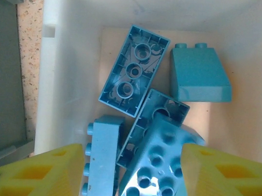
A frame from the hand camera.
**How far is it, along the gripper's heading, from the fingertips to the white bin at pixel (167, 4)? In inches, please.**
Ignoring sideways offset, the white bin at pixel (167, 4) is ahead of the fingertips along the tool axis by 2.0 inches.

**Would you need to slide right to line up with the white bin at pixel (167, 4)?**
yes

